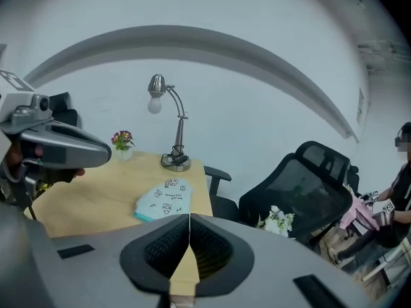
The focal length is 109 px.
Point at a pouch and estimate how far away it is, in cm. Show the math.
Position in the image: (163, 199)
Edges: (135, 205), (192, 194)
Span in pixels = √((192 − 135)² + (205 − 194)²) = 58 px
Actual span ≈ 15.7 cm
Depth = focal length × actual span / span in pixels = 109 × 15.7 / 58 = 29.5 cm
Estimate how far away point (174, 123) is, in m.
0.751
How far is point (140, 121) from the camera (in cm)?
72.8
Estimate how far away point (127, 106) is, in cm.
67.2
